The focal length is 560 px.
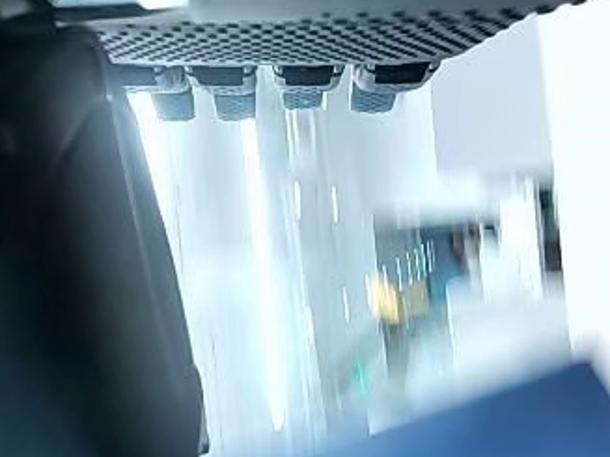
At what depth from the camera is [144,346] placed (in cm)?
6.4

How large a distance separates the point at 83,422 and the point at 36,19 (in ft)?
0.133

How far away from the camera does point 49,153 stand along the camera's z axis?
51mm

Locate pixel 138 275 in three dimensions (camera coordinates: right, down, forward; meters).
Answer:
(-0.019, 0.005, 0.064)

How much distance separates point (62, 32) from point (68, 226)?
1.9 cm

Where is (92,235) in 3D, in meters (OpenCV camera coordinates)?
(-0.022, 0.001, 0.056)

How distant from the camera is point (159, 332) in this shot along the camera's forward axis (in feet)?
0.224

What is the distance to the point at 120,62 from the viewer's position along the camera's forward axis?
9.1 cm

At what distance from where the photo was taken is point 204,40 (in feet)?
0.251

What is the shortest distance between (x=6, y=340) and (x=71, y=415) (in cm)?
1.1

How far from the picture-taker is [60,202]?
0.172ft

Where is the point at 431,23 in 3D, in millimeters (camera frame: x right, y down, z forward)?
(16, -27, 75)

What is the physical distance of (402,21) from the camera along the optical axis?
7.3cm

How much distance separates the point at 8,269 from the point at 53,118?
14 mm

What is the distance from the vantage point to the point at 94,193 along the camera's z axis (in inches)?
2.23

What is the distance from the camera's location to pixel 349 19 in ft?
0.231
